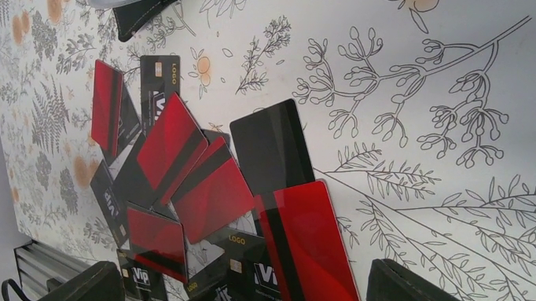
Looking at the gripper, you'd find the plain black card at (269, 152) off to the right in this shot.
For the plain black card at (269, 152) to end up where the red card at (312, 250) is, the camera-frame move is 0.9 in to the right, 2.2 in down and 0.4 in back.
